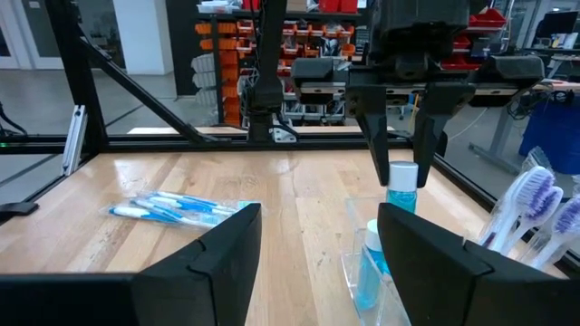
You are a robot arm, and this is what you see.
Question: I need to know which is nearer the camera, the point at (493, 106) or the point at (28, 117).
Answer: point at (493, 106)

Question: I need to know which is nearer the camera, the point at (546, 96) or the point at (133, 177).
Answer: point at (133, 177)

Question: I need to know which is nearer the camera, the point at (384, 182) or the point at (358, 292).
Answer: point at (384, 182)

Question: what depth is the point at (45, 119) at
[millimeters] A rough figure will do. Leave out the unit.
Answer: 3067

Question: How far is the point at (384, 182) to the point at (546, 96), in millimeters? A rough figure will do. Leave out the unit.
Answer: 3112

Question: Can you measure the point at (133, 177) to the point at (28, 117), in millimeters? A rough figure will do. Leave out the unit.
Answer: 3643

